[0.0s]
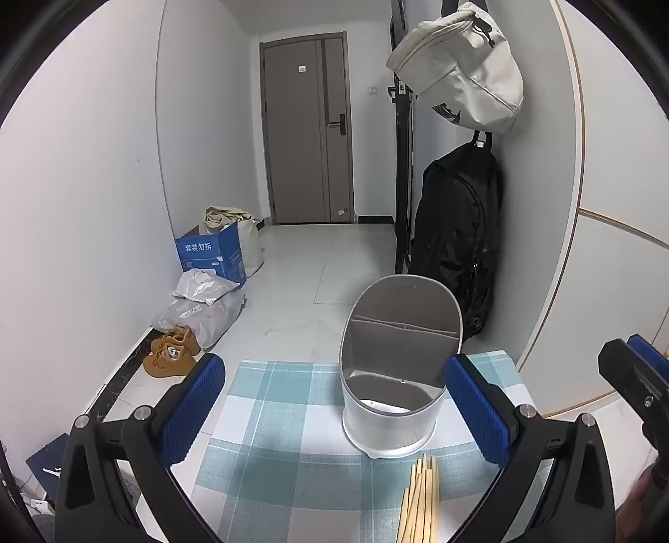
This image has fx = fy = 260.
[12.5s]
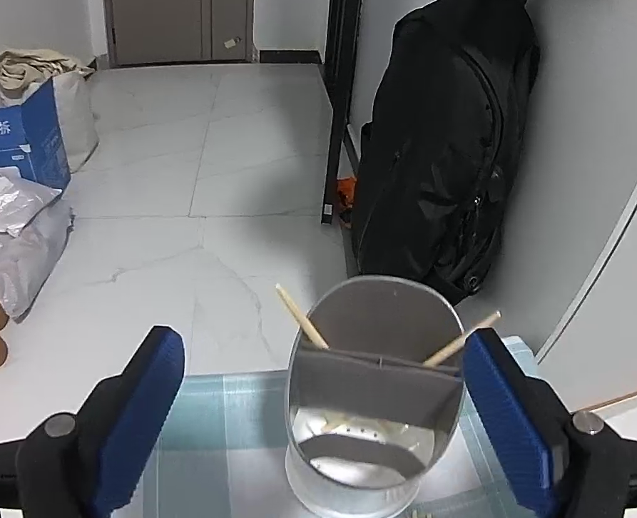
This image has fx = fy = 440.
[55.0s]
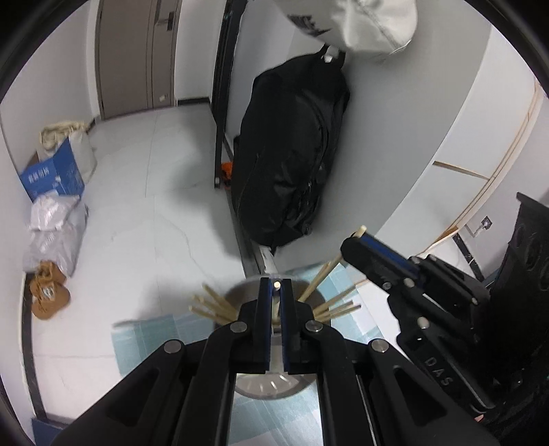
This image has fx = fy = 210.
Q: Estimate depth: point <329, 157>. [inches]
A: 14.9 inches
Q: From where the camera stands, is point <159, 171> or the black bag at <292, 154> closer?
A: The black bag at <292, 154>
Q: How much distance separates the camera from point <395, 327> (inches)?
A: 31.8 inches
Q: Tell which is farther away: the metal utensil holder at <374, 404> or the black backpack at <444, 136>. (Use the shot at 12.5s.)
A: The black backpack
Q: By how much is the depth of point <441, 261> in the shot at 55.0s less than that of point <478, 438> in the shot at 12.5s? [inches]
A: 9.9 inches
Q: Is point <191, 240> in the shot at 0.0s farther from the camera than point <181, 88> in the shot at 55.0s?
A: Nope
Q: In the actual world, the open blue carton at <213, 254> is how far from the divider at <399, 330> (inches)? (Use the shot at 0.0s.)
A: 48.0 inches
